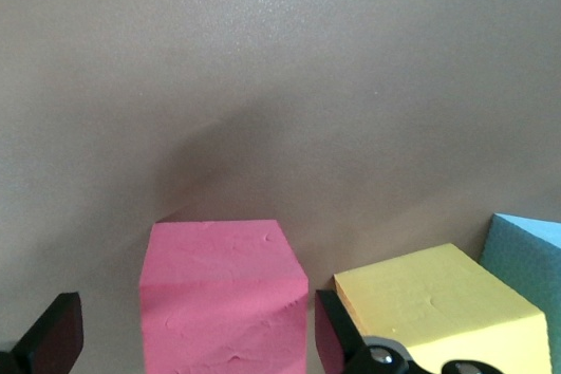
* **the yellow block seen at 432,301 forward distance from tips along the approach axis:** 11mm
